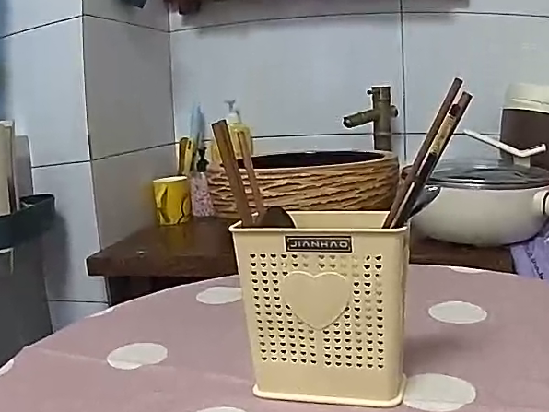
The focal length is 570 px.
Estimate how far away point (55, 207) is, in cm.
108.7
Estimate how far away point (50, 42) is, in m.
0.973
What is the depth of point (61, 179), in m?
1.065
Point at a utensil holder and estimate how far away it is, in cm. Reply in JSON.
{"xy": [328, 282], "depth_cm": 45.0}
